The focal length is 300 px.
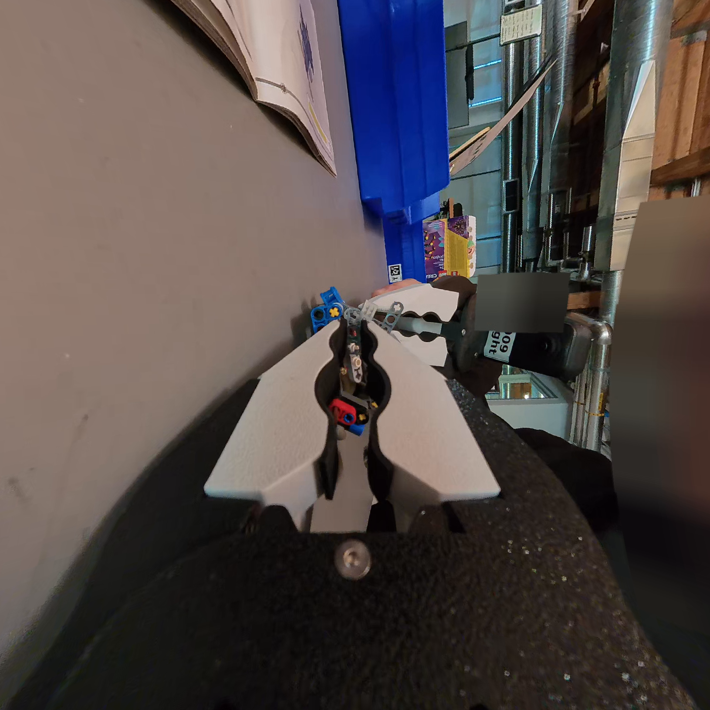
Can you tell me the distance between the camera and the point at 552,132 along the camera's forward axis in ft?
14.83

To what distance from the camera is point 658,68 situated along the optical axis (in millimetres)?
2511

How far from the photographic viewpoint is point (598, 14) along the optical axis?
3.71 m

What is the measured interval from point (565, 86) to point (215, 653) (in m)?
6.43

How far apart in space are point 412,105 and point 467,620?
1.345 feet

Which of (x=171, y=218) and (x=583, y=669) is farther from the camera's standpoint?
(x=171, y=218)

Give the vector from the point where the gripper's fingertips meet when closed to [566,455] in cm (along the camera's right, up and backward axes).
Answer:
(22.7, -12.2, -16.7)

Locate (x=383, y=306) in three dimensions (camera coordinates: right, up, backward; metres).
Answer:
(0.019, 0.032, -0.196)

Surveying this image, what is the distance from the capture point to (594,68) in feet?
12.79

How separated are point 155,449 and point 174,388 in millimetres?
16

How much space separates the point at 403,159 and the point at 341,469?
332 mm

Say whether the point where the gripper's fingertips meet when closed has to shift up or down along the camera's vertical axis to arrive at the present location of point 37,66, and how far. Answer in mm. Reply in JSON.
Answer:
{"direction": "up", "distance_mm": 40}

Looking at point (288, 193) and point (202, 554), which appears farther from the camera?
point (288, 193)

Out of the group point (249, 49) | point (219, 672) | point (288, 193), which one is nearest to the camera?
point (219, 672)

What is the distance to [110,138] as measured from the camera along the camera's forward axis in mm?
69

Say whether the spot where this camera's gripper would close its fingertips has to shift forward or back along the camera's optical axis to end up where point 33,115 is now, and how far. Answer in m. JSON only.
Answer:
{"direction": "back", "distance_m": 0.097}

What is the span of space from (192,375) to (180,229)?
0.04 m

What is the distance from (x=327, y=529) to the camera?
0.604 feet

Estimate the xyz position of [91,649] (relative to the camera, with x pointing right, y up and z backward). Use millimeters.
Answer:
(-37, -41, -41)

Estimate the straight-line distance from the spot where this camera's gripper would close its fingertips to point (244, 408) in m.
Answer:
0.08

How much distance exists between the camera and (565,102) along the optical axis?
14.113 ft

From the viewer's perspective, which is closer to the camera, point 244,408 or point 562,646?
point 562,646

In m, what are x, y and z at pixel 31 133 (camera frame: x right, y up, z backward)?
(-0.060, 0.041, -0.055)

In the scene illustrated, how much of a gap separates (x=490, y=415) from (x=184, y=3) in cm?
14.6

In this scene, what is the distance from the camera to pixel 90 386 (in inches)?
2.43

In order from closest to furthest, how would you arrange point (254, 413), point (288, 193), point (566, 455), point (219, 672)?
1. point (219, 672)
2. point (254, 413)
3. point (288, 193)
4. point (566, 455)

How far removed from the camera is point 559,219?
15.772ft
